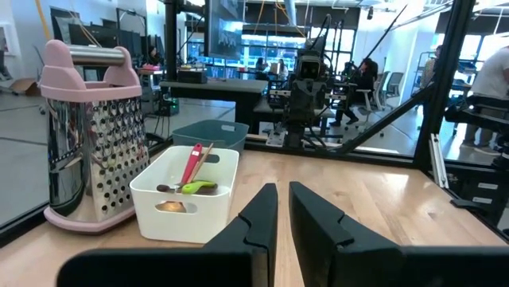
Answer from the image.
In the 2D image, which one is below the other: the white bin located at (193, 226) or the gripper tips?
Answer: the white bin located at (193, 226)
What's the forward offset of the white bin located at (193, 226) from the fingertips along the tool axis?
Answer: approx. 19.9 centimeters
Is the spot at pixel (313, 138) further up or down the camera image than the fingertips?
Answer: up
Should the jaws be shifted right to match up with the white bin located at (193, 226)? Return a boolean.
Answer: false
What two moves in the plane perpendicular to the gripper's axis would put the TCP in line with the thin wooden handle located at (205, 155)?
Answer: left 10.8 centimeters and down 12.6 centimeters
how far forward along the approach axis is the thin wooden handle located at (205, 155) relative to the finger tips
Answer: approx. 35.7 centimeters
